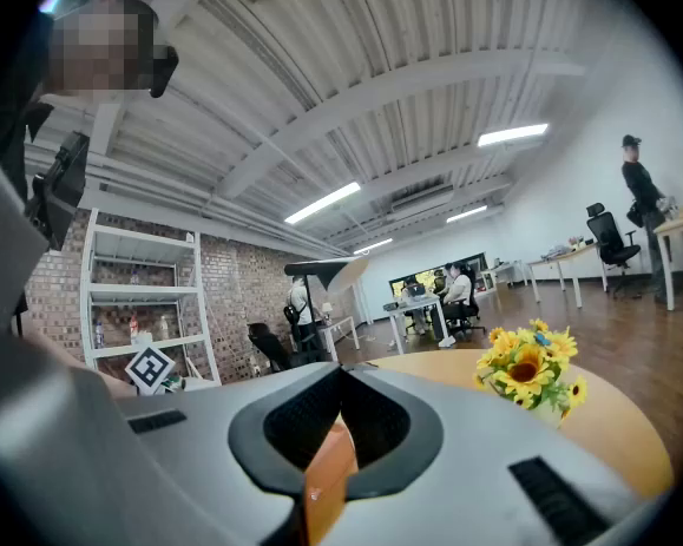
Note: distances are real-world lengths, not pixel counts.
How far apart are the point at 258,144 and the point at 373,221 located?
3.060 metres

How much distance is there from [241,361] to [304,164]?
292.3 centimetres

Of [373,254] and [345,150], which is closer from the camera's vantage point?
[345,150]

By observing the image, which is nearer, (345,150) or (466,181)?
(345,150)

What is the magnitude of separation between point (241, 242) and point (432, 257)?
4.520 meters

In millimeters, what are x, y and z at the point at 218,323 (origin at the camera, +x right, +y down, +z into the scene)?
(-1697, 699, 2122)

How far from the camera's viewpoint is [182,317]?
1.687 metres

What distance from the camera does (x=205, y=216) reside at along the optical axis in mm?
2266

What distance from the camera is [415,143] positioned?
2.176 meters

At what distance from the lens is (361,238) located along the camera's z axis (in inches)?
188.11

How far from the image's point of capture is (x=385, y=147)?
2.225 metres

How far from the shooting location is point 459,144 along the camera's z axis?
7.220 feet

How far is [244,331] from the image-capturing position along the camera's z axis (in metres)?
2.424

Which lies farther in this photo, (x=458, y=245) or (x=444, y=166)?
(x=458, y=245)

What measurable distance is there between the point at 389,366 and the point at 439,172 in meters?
3.120

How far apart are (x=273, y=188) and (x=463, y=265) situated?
320.3cm

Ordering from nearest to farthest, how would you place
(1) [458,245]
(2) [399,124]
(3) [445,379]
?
(3) [445,379]
(2) [399,124]
(1) [458,245]

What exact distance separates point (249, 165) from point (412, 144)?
7.489 feet

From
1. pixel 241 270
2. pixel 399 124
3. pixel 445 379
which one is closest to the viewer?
pixel 445 379

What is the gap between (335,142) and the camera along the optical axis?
6.534 ft

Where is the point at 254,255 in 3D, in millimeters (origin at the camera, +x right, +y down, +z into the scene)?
(-1613, -330, 3085)

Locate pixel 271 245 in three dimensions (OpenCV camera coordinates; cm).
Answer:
(-140.0, -54.9, 342.0)

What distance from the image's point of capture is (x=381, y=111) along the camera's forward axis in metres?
1.621
